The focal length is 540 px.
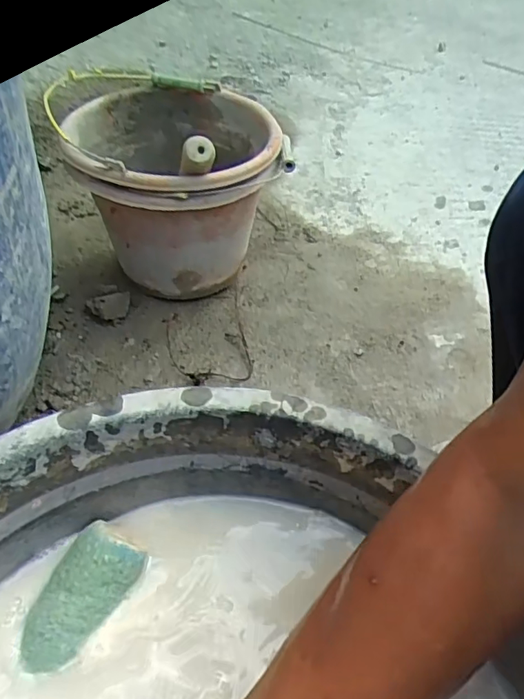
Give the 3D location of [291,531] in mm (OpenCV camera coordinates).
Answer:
(25, 153, 456)

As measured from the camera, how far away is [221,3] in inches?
88.79

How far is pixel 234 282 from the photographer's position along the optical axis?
0.85 metres

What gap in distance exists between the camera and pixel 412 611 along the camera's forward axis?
0.886 ft

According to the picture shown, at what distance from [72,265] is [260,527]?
0.60 meters

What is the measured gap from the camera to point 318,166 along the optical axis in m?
1.13

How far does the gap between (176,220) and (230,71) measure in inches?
47.97

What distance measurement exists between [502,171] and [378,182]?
0.815ft

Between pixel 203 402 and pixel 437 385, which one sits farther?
pixel 437 385

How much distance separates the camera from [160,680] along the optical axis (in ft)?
1.27

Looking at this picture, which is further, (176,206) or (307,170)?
(307,170)

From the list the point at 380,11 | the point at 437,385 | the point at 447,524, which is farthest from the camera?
the point at 380,11

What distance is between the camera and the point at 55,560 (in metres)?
0.44

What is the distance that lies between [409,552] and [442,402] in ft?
1.57

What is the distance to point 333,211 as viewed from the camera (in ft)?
3.37

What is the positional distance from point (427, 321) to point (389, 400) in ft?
0.53

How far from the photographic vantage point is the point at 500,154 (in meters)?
1.12

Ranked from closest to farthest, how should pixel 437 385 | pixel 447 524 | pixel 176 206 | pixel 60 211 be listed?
pixel 447 524
pixel 176 206
pixel 437 385
pixel 60 211

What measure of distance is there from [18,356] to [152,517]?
0.20 m

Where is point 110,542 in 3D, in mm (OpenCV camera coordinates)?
(-118, 150, 420)

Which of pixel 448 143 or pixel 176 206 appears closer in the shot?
pixel 176 206

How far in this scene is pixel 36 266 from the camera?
0.50m

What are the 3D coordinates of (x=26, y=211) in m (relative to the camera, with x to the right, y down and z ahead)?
(-0.203, -0.118, 0.465)
